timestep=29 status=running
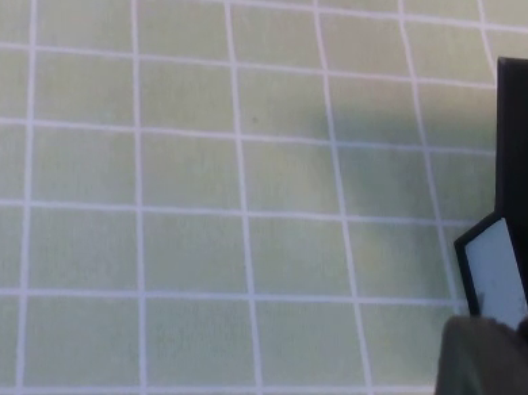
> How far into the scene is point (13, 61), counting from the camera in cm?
36.5 centimetres.
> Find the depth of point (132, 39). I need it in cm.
38.7 centimetres or so.
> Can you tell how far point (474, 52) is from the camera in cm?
About 43.9 centimetres.
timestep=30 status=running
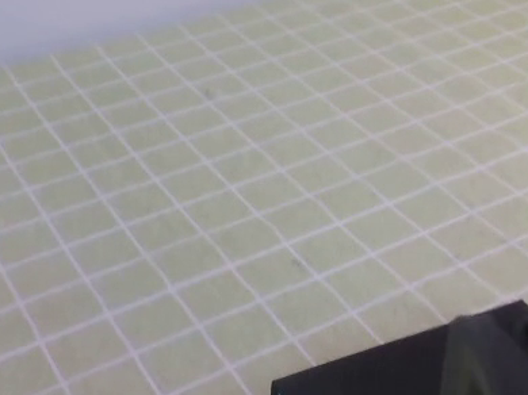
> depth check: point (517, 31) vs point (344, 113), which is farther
Point (517, 31) sits farther back.
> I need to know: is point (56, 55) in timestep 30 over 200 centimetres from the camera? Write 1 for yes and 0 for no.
0
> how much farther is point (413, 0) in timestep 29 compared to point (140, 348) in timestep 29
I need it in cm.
Point (413, 0) in timestep 29 is farther by 12.2 centimetres.
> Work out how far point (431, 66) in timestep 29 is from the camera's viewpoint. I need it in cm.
Approximately 42.8 centimetres.
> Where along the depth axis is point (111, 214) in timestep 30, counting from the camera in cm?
I'd say 61.3 centimetres.
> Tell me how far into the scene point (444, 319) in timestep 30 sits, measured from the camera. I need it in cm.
Somewhere near 53.3 centimetres.
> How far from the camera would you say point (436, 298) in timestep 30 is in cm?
About 54.8 centimetres.
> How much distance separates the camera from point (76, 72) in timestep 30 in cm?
Estimated at 77.8 centimetres.
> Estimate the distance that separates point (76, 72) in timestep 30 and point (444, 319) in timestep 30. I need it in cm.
Just about 43.2 centimetres.
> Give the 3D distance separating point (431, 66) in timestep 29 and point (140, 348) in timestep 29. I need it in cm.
21.2 centimetres or so.
